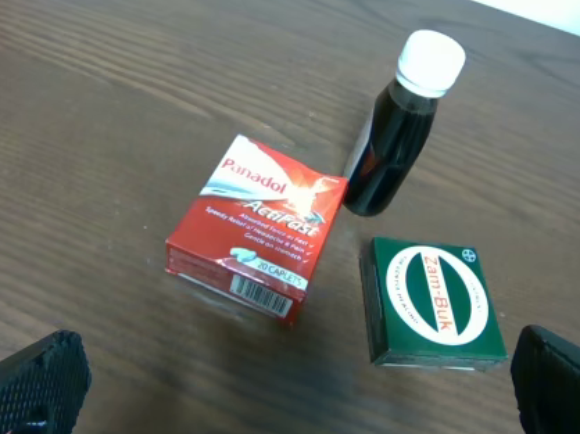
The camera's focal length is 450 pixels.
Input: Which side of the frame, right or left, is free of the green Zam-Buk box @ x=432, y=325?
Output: Left
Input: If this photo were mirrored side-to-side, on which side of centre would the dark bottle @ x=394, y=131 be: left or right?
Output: Left
